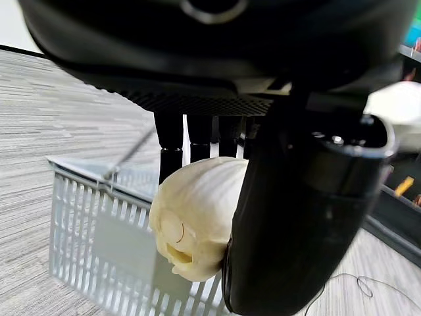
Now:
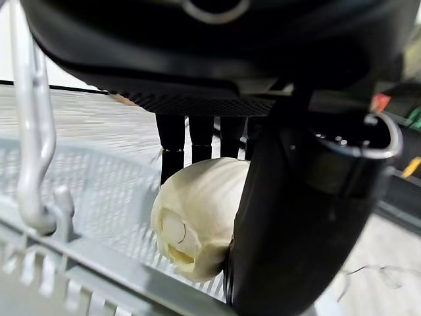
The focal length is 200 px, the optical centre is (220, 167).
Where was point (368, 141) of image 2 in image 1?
on the gripper
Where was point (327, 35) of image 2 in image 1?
on the gripper
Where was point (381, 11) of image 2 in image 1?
on the gripper
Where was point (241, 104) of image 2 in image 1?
on the gripper
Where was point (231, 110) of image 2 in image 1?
on the gripper
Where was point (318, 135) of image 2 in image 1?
on the gripper
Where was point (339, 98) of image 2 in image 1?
on the gripper
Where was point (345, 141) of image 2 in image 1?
on the gripper
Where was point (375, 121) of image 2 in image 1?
on the gripper
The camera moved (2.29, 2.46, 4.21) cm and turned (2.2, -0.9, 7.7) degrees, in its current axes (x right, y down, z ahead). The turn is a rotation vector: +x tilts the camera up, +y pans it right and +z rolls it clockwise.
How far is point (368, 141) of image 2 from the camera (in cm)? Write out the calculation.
Match in image 1: it moves with the camera, so can't triangulate
Estimated depth ≈ 4.6 cm
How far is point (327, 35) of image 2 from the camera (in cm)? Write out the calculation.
Match in image 1: it moves with the camera, so can't triangulate
Estimated depth ≈ 4.3 cm
